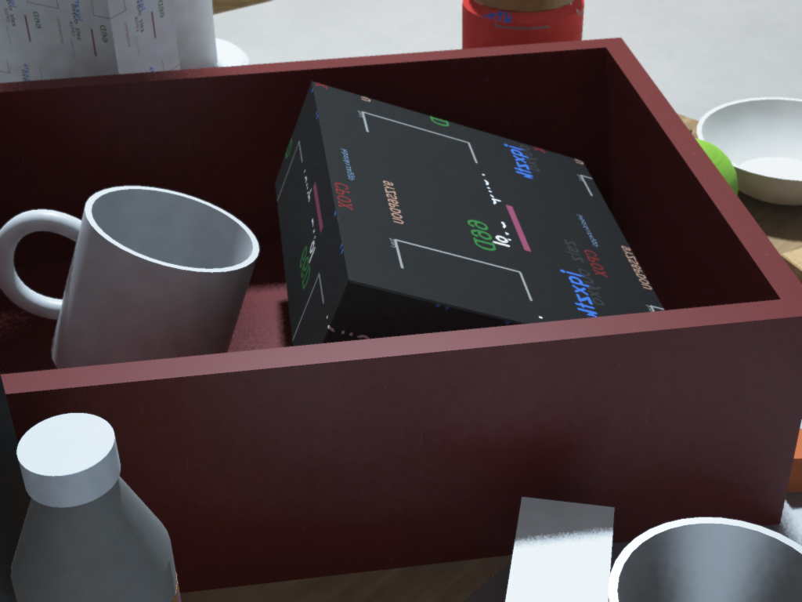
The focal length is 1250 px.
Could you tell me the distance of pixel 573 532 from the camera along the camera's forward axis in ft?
1.689

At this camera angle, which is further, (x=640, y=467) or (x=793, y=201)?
(x=793, y=201)

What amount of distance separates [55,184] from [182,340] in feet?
0.734

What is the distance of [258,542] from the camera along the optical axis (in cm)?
54.7

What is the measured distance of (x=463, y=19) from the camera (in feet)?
2.717

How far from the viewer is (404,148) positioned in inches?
26.24

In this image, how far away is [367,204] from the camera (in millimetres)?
595

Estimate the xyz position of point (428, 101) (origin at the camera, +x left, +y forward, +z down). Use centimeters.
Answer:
(-1.6, 75.6, -12.1)

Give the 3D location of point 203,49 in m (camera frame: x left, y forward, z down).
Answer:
(0.148, 0.934, -0.188)

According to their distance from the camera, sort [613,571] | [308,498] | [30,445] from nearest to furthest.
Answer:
[30,445] → [613,571] → [308,498]

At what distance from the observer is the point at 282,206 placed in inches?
27.33

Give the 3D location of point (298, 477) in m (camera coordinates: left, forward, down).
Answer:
(0.043, 0.529, 0.075)

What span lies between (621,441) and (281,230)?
0.235 m

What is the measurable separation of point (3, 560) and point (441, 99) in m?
0.402

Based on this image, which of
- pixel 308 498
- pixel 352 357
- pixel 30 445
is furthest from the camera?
pixel 308 498

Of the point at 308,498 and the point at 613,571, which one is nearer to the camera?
the point at 613,571

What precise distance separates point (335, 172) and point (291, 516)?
172mm

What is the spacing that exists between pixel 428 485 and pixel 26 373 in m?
0.175

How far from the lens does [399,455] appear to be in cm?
52.9

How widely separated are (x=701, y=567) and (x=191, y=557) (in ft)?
0.723

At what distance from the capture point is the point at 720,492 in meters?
0.568

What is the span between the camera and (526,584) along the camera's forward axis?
1.614ft
